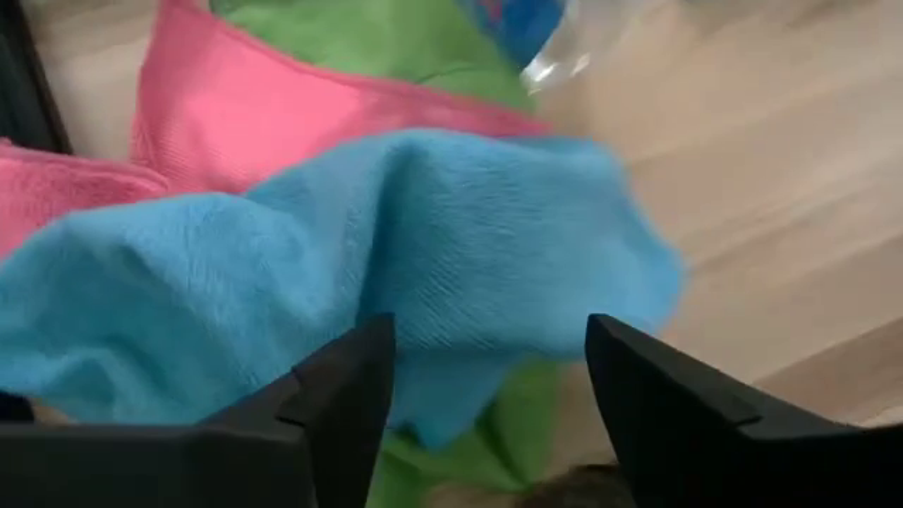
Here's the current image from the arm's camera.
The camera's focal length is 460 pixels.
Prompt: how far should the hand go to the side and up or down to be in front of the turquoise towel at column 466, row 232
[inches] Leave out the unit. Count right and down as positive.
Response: -0.3, -0.7

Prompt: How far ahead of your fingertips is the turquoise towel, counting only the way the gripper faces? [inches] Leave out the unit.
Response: 1.2

